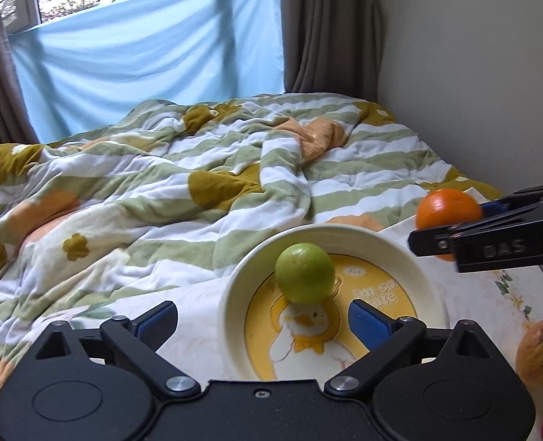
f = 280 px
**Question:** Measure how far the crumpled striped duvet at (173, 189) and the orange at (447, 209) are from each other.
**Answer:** 21.5 inches

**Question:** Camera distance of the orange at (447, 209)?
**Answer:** 6.5 inches

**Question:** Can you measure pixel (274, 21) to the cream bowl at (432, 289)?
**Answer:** 52.6 inches

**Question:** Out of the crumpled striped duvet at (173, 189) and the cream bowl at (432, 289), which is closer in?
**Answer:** the cream bowl

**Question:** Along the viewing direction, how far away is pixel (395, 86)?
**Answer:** 40.7 inches

